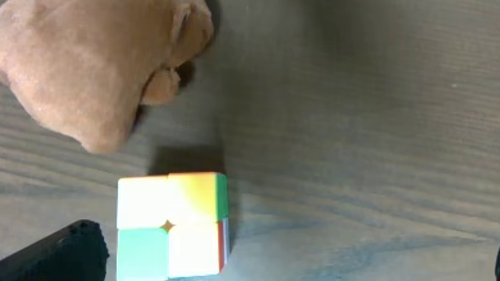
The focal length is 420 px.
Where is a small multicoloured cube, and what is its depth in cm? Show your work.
Location: (173, 209)
Endpoints: (170, 175), (173, 276)
Size in the image = √((173 - 170)² + (276 - 175)²) = 101 px
Real size ≈ 4.8 cm
Depth = focal length × real size / size in the image = 420 × 4.8 / 101 = 20.0 cm
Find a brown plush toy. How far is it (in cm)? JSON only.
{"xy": [91, 37], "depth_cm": 19.0}
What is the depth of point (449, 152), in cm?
27.1
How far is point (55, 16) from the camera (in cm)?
18.8
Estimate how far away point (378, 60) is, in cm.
28.2
